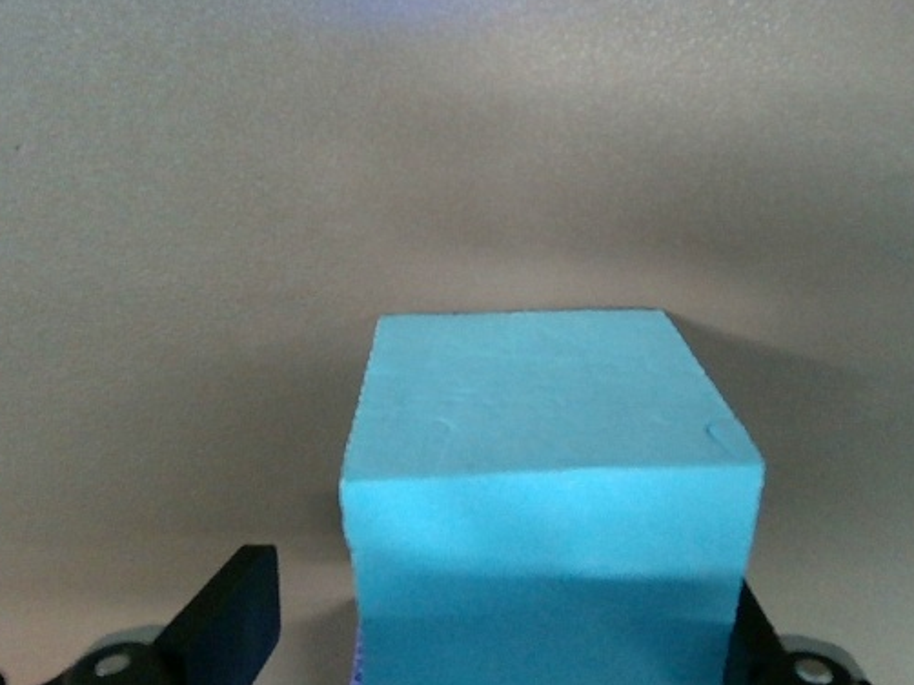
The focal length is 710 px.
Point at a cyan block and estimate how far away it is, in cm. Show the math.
Location: (545, 516)
Edge pixels: (345, 530), (754, 530)
Apparent span = 754 - 345 = 409 px
Physical span ≈ 6.1 cm
Depth = focal length × physical span / apparent span = 710 × 6.1 / 409 = 10.6 cm
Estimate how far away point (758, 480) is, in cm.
10.4
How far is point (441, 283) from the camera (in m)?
0.145
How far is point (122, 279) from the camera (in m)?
0.139
